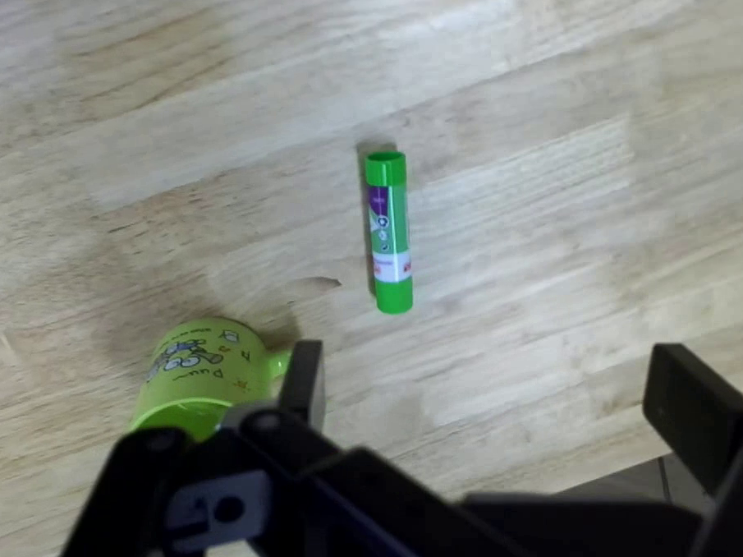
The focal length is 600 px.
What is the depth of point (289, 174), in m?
0.381
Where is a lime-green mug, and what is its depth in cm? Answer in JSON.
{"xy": [213, 365], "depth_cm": 36.3}
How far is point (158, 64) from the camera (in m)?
0.343
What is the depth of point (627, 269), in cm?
45.2
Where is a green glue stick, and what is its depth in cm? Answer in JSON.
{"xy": [385, 163], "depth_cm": 36.2}
